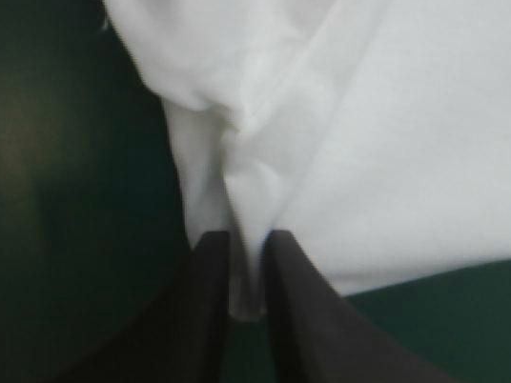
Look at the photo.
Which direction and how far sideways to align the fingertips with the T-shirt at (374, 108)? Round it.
Right: 0.03 m.
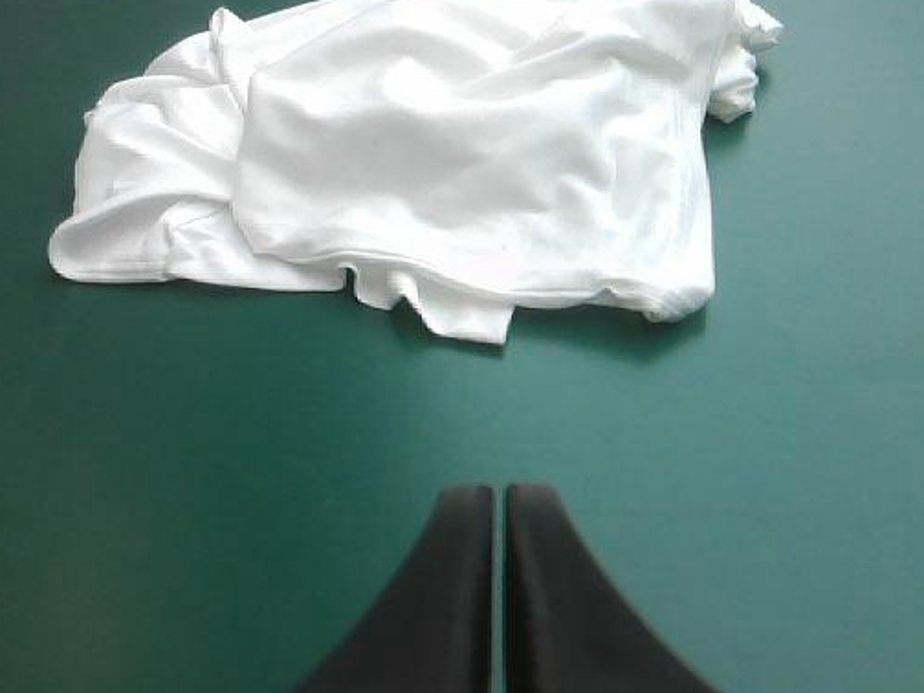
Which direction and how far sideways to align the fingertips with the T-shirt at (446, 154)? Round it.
Left: 0.02 m.
